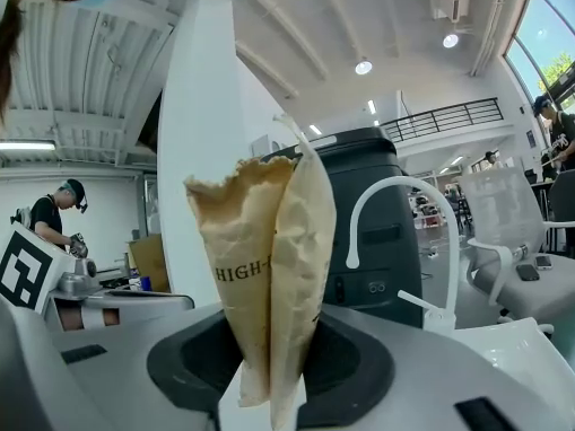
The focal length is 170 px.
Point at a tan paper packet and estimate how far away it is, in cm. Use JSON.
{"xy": [306, 212], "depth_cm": 6.5}
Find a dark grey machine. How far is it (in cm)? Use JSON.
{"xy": [356, 158], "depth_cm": 49.2}
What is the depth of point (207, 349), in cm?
6.5
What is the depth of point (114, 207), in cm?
261.9
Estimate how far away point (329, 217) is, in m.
0.070
